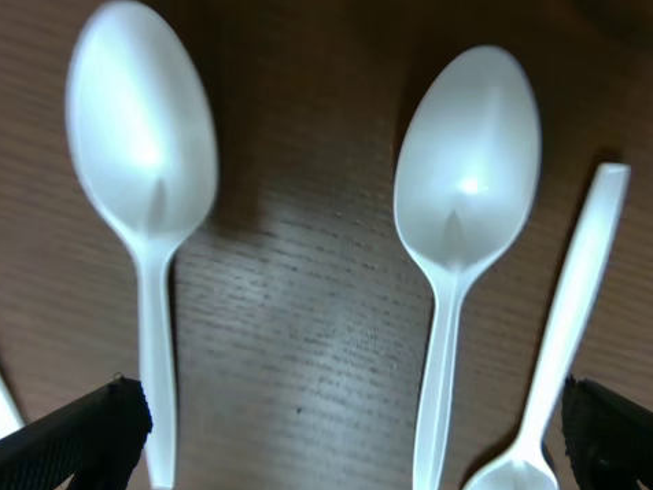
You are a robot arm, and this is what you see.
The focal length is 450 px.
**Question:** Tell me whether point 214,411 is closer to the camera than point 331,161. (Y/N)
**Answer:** N

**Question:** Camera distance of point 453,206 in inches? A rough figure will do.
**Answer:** Around 5 inches.

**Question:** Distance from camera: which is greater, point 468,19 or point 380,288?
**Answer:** It would be point 380,288.

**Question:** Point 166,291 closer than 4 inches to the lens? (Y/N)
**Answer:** N

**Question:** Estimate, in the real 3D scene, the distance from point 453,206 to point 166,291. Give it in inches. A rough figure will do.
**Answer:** About 4 inches, straight-line.

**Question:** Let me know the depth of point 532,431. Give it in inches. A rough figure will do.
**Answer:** Somewhere near 6 inches.

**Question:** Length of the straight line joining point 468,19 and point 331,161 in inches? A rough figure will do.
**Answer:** Somewhere around 2 inches.

